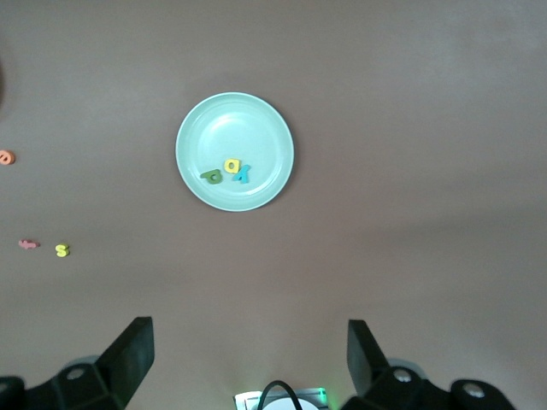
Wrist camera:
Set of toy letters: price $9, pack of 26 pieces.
Input: From the surface at (385, 180), how far is the green plate near (231, 114)? Give it in cm. Leave out the unit.
Output: 28.8
Input: What distance separates the green plate near (231, 114) from the camera? Give it in cm. Leave out the unit.
Output: 55.4
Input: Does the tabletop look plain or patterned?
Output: Plain
Input: distance the surface at (201, 92) and the surface at (261, 107)
Give it in cm. Leave out the unit.
Output: 10.7
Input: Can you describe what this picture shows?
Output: A robot gripper is over a plain grey-brown surface with a light turquoise plate holding small colourful letter-shaped pieces, and a few more pieces lie off to the left.
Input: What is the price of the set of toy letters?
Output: The set of toy letters costs $9.
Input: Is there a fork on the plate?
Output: No, there isn't.
